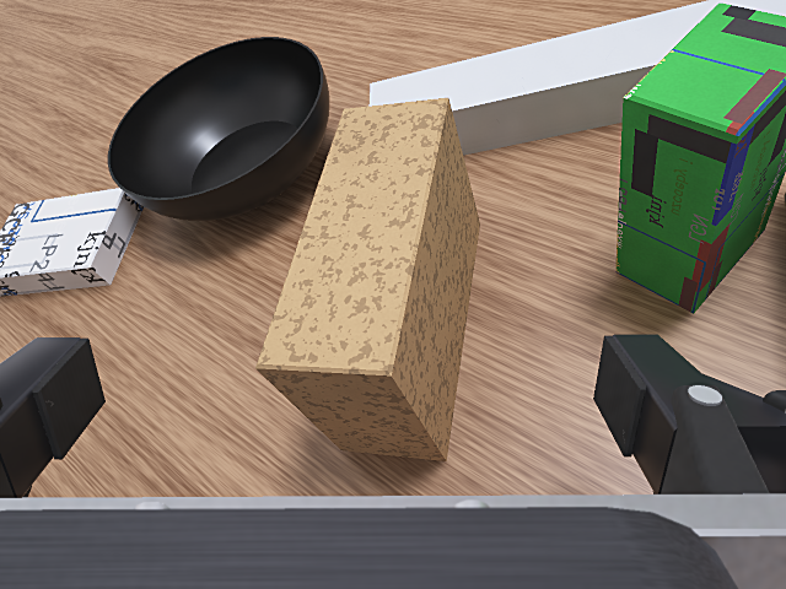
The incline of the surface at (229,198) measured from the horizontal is 80°.
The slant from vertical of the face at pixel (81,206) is 90°.
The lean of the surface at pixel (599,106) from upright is 0°.
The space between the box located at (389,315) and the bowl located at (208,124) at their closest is 3.9cm.
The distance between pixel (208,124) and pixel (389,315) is 20.1cm.
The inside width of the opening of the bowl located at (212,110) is 9.7cm.
